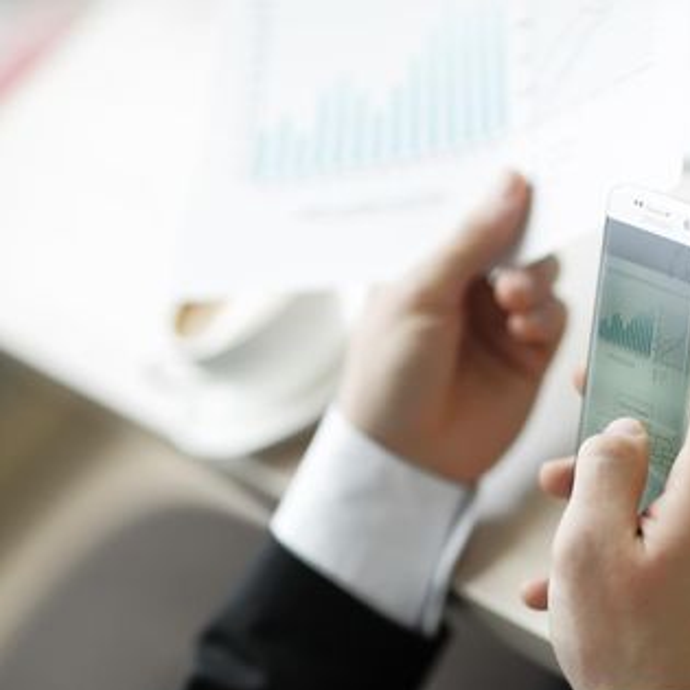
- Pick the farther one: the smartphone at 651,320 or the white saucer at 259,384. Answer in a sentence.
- The more distant is the white saucer.
